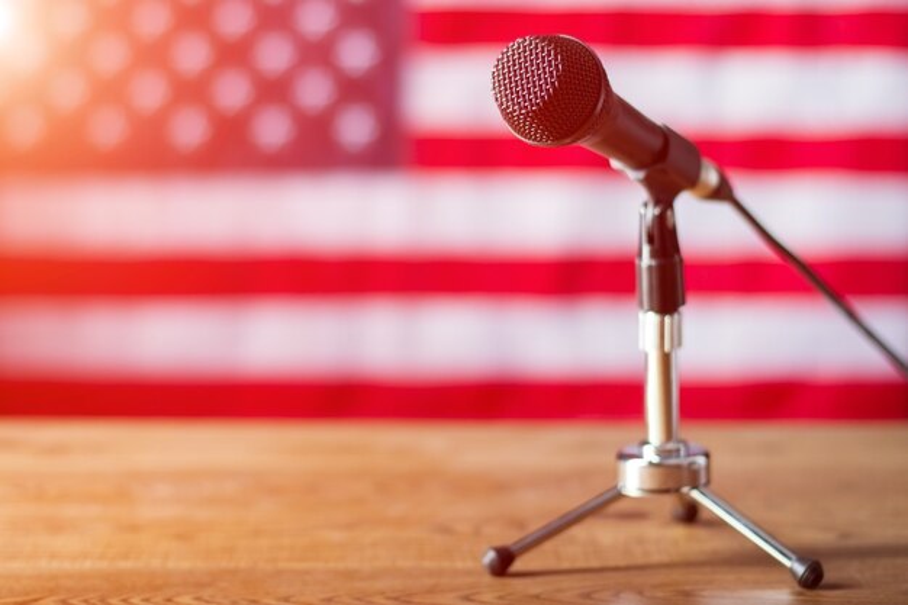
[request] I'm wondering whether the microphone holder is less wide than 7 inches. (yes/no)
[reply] Yes.
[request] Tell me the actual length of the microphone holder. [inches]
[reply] Around 7.7 inches.
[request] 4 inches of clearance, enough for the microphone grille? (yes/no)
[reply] Yes.
